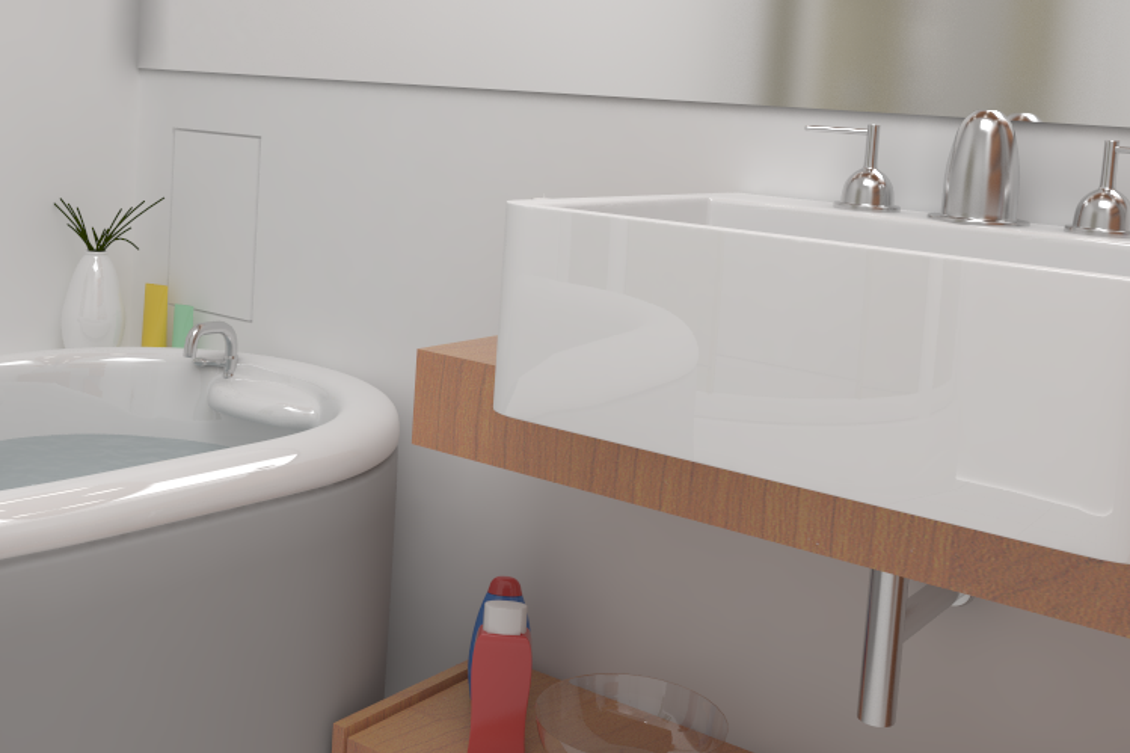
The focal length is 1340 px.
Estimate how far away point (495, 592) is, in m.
1.890
